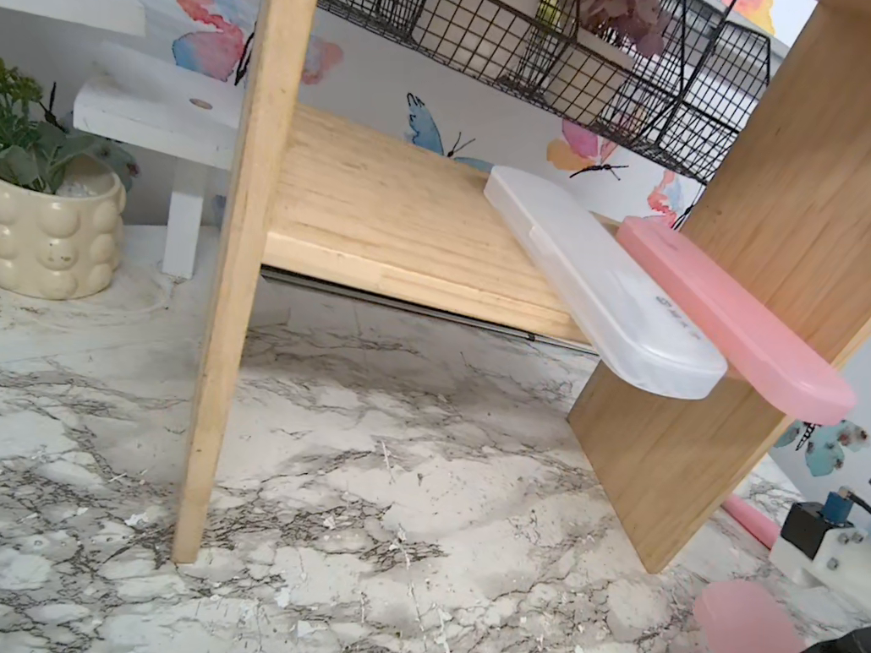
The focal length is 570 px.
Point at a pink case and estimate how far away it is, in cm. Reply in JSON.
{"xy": [772, 360], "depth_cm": 32.6}
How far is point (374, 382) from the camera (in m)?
0.55
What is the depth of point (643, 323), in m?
0.28
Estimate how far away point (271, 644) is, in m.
0.33
